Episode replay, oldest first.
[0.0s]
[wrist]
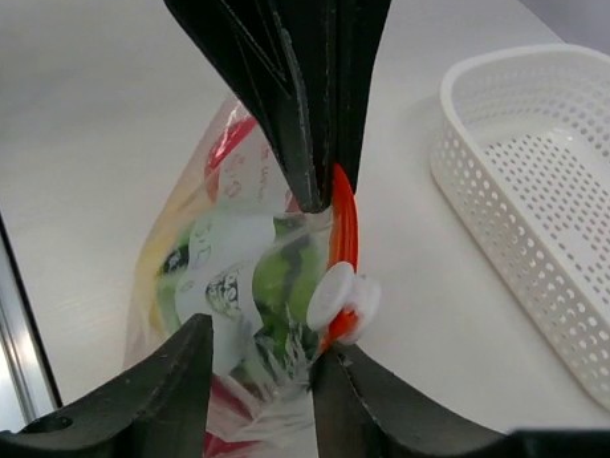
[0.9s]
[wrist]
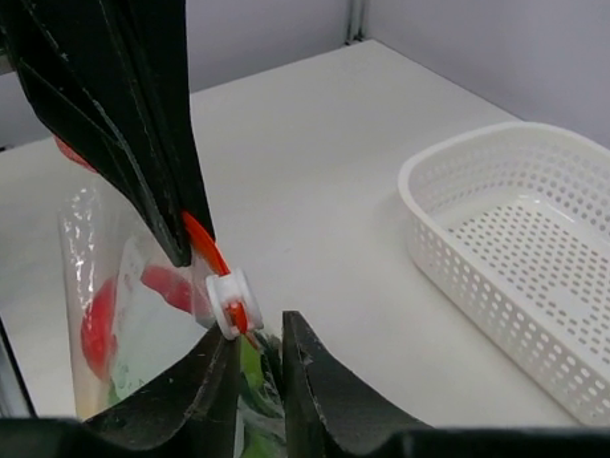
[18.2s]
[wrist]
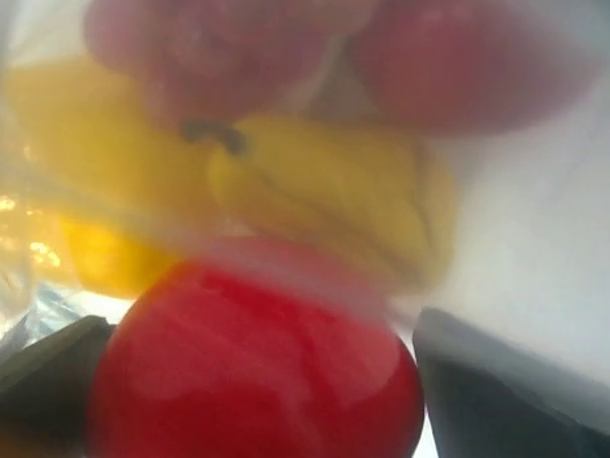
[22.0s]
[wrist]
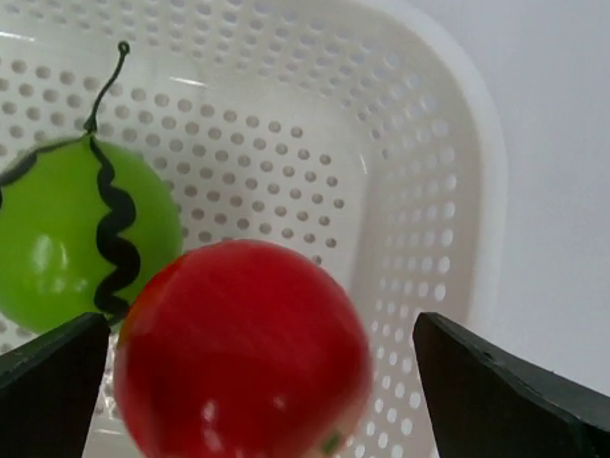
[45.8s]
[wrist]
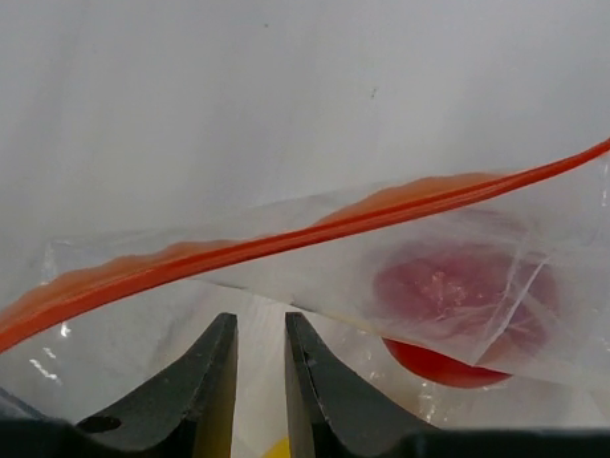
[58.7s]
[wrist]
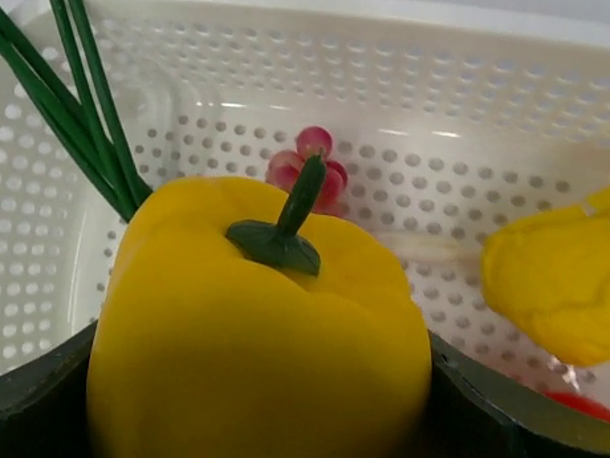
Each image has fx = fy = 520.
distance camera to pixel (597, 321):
19.6 cm
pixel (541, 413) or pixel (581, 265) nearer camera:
Pixel (541, 413)
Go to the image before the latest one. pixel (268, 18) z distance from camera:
33.2 cm
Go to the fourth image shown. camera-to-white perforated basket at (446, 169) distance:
22.7 cm
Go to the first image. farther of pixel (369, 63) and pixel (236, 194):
Pixel (236, 194)
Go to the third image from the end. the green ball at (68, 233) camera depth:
17.7 cm
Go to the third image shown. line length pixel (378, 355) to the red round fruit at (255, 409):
3.1 cm
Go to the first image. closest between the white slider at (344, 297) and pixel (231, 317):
The white slider at (344, 297)
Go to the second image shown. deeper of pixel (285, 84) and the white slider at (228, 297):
Pixel (285, 84)
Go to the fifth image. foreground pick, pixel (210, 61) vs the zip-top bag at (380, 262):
The zip-top bag at (380, 262)
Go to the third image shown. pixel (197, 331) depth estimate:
11.0 cm
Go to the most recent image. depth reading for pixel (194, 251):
9.6 cm
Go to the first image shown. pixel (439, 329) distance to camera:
41.7 cm
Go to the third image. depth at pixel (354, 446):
10.5 cm
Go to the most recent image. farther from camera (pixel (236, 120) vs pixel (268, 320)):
Pixel (236, 120)
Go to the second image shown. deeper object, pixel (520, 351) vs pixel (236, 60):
Pixel (236, 60)
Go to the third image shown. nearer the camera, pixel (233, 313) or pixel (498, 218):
Pixel (233, 313)
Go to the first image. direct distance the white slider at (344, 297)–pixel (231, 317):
5.6 cm
